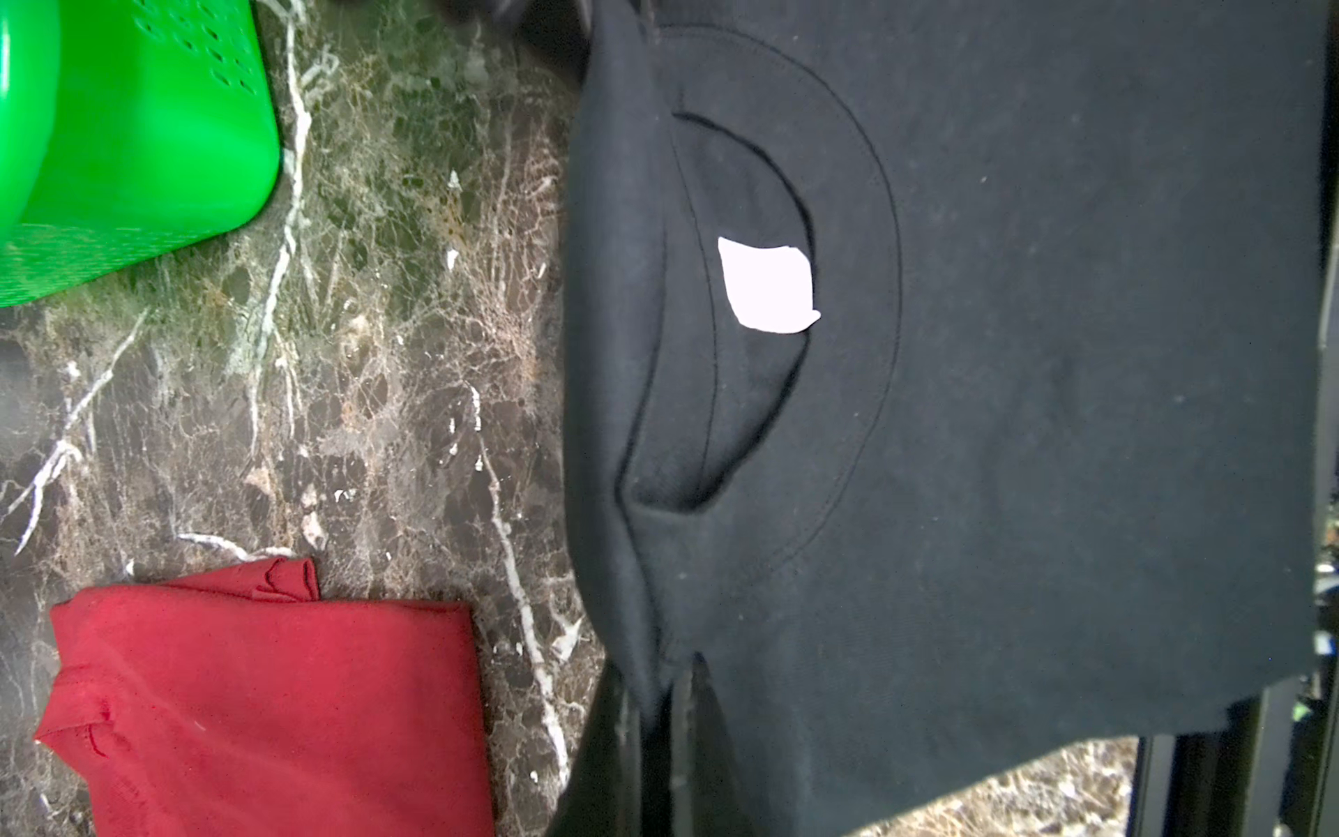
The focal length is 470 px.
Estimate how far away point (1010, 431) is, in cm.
14.5
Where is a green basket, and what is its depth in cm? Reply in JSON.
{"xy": [137, 111], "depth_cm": 15.6}
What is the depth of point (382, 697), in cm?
20.7
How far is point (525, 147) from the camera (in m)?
0.183
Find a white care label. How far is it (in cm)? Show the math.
Position in the image: (769, 274)
Edge pixels: (726, 291), (811, 275)
Size in pixels = √((811 - 726)² + (291 - 275)²) = 86 px
Real size ≈ 2.8 cm
Distance from the camera = focal length · real size / size in pixels = 470 · 2.8 / 86 = 15.3 cm
